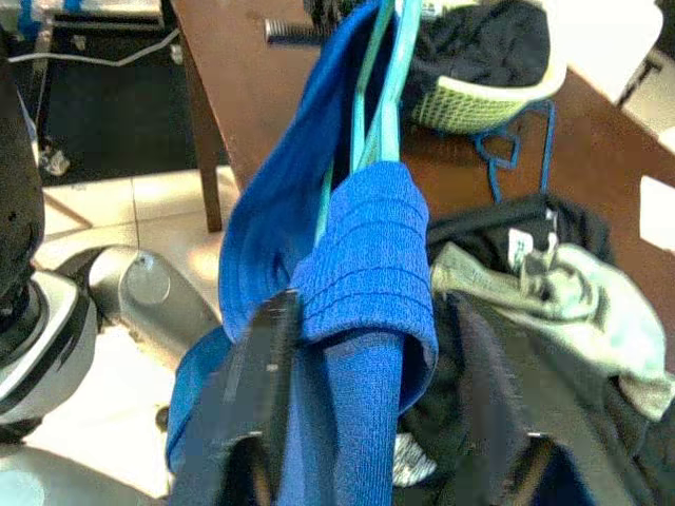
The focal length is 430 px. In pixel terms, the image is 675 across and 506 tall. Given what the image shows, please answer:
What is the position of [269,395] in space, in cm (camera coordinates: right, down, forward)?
(-1.2, 2.6, 7.3)

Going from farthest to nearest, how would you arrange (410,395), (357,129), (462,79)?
(462,79)
(357,129)
(410,395)

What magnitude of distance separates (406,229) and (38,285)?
35.3cm

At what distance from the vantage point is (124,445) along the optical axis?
3.087 feet

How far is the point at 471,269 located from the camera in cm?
37.1

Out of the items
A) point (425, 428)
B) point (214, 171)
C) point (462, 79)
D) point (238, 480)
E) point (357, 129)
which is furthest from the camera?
point (214, 171)

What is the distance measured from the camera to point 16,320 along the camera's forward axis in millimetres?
309

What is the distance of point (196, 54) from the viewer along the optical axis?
23.01 inches

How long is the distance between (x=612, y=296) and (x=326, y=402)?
339 mm

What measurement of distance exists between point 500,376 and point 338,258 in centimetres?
5.0

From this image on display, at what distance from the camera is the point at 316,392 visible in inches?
4.07

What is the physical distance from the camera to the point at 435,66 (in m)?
0.54

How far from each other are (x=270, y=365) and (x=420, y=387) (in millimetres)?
55

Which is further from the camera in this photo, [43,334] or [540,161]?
[540,161]

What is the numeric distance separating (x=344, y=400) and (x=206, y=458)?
42mm

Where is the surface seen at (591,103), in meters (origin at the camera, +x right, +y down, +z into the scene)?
(0.403, -0.229, 0.672)

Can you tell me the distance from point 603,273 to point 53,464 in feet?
1.56

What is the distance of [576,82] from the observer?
70.4 centimetres

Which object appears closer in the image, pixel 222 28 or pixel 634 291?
pixel 634 291

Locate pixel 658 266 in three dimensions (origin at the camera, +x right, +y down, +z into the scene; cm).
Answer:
(37.1, 2.2, 48.8)

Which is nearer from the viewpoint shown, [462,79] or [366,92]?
[366,92]

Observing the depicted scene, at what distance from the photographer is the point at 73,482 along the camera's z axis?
0.34m

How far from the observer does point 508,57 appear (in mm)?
561
